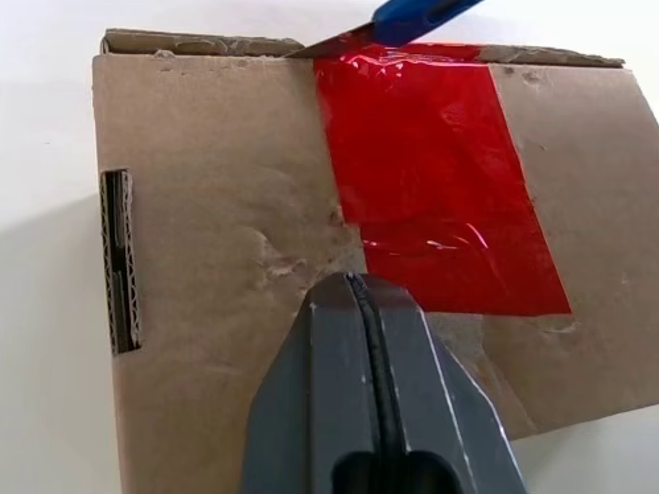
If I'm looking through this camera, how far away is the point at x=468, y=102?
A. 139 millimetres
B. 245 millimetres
A. 139 millimetres
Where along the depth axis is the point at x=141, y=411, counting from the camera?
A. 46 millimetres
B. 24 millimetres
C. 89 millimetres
C. 89 millimetres
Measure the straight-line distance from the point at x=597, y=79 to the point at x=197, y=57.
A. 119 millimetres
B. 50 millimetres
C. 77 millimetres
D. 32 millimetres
A. 119 millimetres
